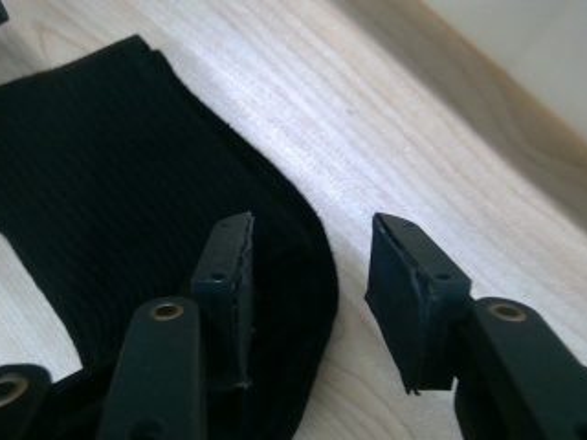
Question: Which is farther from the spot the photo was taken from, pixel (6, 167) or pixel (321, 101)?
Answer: pixel (321, 101)

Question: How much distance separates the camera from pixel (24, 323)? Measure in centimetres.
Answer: approximately 14.2 cm

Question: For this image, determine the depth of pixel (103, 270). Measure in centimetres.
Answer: approximately 11.7 cm

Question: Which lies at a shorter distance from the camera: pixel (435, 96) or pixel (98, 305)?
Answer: pixel (98, 305)

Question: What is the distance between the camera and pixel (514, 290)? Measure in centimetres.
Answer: approximately 13.4 cm

